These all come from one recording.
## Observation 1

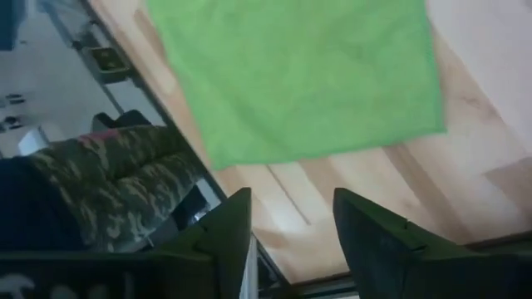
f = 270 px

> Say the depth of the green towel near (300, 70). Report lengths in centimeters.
27.0
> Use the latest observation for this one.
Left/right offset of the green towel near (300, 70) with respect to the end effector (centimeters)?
right by 2.2
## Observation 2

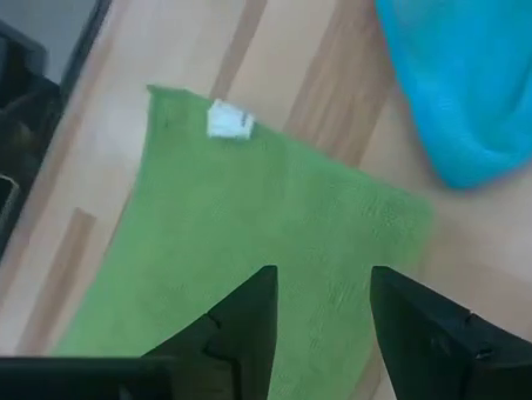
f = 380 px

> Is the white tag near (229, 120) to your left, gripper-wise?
Yes
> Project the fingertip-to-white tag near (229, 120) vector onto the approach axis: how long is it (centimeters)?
8.6
